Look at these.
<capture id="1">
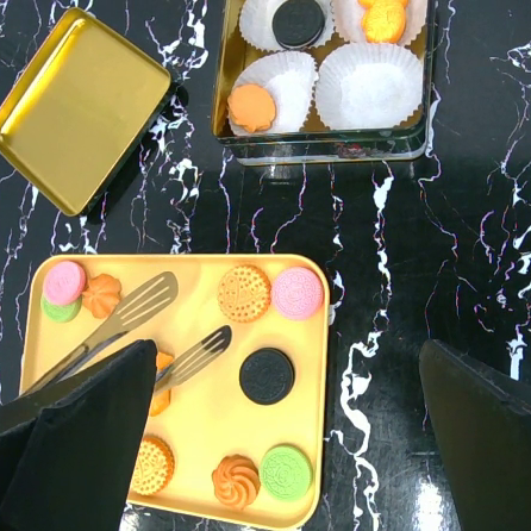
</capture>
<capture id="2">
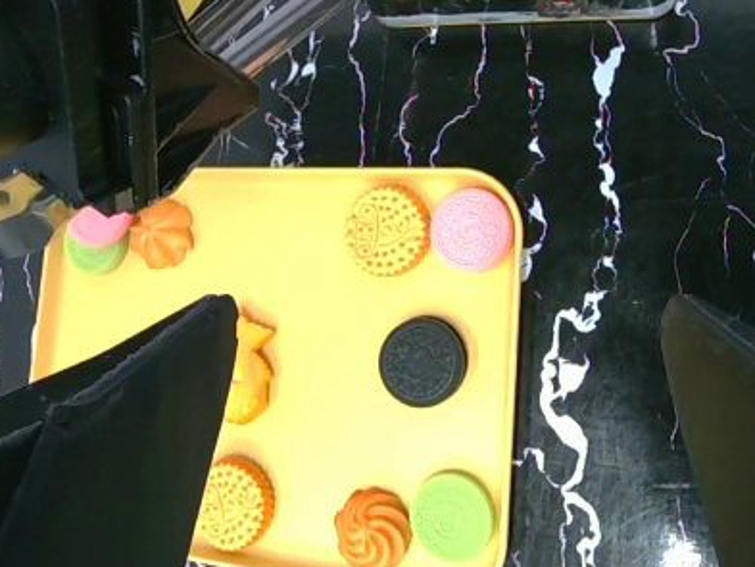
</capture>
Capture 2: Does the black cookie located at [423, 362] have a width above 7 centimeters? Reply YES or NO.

NO

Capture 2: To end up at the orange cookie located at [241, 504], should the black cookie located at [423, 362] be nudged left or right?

left

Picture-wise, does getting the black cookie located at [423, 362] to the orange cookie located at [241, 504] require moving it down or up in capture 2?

down

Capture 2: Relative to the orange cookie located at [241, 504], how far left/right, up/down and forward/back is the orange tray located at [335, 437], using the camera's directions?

right by 5.1 centimeters, up by 3.7 centimeters and forward by 0.0 centimeters

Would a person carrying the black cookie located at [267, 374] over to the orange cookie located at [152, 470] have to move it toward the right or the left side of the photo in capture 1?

left

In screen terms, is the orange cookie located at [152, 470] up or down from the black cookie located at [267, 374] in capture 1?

down

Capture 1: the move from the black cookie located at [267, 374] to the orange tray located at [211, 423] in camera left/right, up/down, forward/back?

left by 5.0 centimeters, down by 4.6 centimeters and forward by 2.2 centimeters

